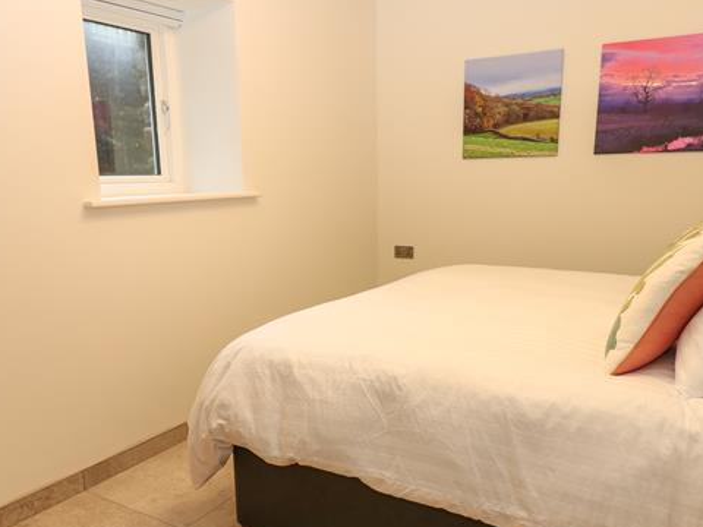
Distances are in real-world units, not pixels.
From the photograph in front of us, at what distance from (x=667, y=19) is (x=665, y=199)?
2.89ft

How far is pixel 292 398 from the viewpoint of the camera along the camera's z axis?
168 centimetres

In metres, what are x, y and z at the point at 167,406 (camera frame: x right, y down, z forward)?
(-0.81, 0.63, 2.66)

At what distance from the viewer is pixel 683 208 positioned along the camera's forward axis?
10.7ft

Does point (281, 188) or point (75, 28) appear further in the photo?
point (281, 188)

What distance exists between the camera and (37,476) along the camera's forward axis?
6.99 ft

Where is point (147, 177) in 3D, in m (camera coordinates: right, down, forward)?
(-0.96, -0.39, 2.93)

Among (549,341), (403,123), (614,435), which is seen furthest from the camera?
(403,123)

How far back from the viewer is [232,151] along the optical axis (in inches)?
118

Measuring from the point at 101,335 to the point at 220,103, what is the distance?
1.26 meters

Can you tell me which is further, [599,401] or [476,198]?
[476,198]

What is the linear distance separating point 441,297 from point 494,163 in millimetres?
1592

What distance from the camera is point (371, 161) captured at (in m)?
4.05

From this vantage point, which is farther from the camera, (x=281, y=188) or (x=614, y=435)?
(x=281, y=188)

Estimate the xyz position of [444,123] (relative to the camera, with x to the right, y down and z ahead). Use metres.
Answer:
(0.56, -0.83, 3.85)

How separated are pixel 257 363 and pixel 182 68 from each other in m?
1.86

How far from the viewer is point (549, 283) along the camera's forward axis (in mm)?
2710

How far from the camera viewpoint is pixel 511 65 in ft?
11.8

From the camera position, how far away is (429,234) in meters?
3.98

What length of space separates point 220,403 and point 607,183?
2.55 meters

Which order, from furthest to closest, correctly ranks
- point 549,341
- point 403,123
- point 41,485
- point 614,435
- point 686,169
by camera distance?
1. point 403,123
2. point 686,169
3. point 41,485
4. point 549,341
5. point 614,435

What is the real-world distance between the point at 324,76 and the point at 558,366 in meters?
2.48

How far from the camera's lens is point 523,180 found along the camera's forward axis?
3.64 m
